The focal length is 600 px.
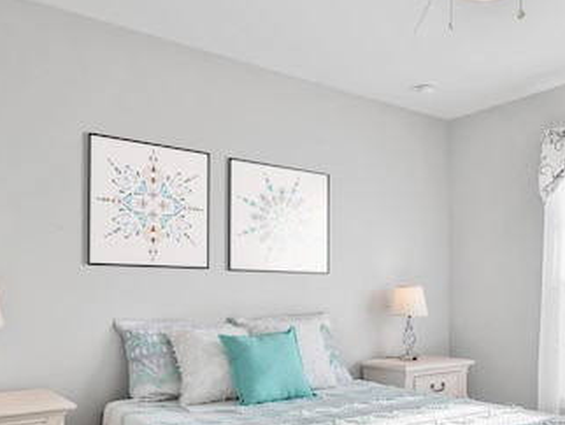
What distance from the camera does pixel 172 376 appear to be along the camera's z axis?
10.0 feet

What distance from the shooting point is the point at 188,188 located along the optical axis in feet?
11.5

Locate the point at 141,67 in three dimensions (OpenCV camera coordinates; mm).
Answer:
(-709, -737, 3470)

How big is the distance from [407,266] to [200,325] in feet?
5.65

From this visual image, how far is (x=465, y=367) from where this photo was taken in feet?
12.9

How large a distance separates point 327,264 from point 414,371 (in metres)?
0.90

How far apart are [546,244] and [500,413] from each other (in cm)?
164

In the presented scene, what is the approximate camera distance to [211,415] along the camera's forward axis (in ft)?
8.64

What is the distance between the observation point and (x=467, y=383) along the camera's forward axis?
4271 millimetres

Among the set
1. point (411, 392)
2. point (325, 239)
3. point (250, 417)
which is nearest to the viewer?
point (250, 417)

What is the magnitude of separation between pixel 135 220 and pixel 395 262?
186 cm

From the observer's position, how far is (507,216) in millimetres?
4126

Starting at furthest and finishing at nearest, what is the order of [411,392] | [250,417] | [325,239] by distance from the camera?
[325,239], [411,392], [250,417]

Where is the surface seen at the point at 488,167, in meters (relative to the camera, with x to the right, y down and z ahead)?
(1.52, -0.33, 4.33)

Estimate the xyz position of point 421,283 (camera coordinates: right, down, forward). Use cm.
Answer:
(105, 53, 440)

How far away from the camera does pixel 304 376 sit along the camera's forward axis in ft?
10.1

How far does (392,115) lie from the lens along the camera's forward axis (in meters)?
4.44

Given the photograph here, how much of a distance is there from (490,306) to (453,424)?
6.93 feet

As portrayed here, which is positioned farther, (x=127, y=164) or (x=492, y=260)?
(x=492, y=260)

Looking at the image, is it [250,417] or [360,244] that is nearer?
[250,417]

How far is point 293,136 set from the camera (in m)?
3.95

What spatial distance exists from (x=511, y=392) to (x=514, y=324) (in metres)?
0.49

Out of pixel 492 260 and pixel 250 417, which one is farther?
pixel 492 260
